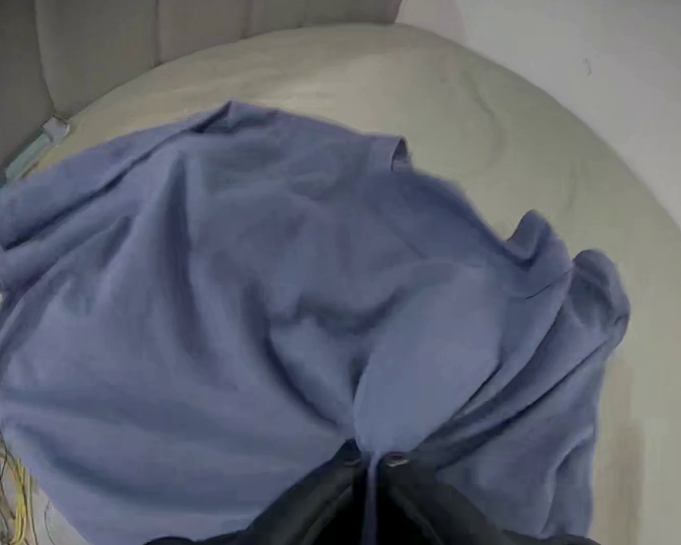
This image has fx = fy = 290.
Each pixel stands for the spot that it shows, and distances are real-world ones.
Straight-line distance, the spot at pixel (510, 356) to the spot at pixel (311, 285): 0.110 m.
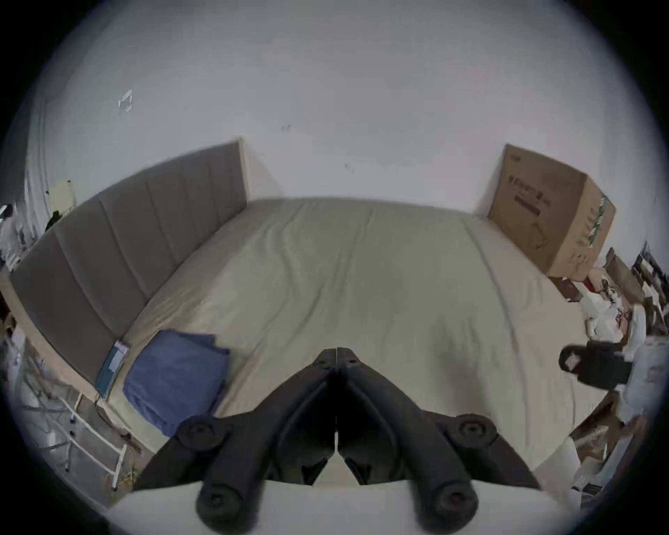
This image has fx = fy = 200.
Straight-line distance, the spot at pixel (398, 145) to the spot at pixel (211, 179): 0.892 m.
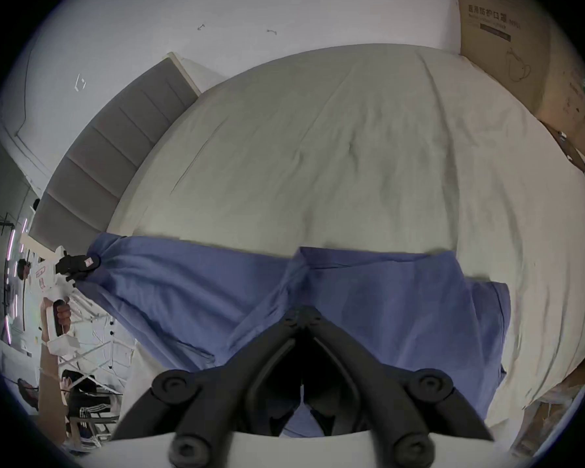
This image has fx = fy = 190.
Straight-line distance, the spot at pixel (343, 125) to the spot at pixel (369, 260): 0.209 m.
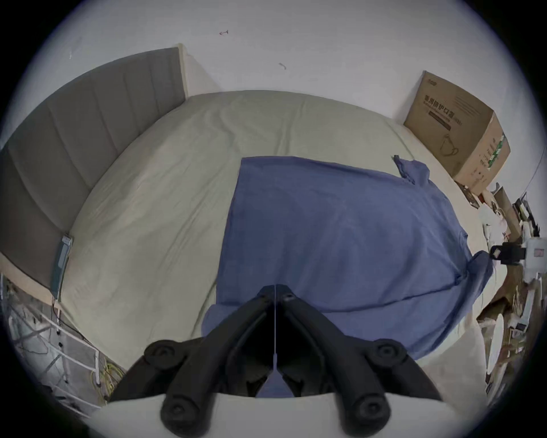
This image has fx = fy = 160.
Straight-line distance, the spot at pixel (274, 172) to the spot at pixel (297, 191): 0.064 m.
